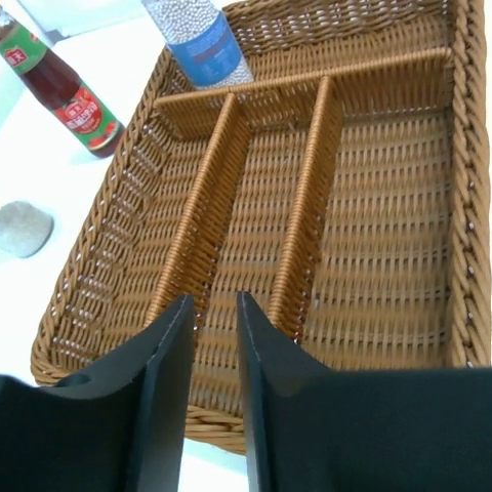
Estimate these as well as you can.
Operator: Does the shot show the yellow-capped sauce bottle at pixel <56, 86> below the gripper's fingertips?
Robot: no
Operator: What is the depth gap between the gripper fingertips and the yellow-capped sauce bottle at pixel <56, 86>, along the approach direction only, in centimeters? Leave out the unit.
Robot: 31.4
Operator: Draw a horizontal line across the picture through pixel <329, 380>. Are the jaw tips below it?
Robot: no
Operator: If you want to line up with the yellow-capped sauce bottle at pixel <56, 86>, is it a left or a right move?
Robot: left
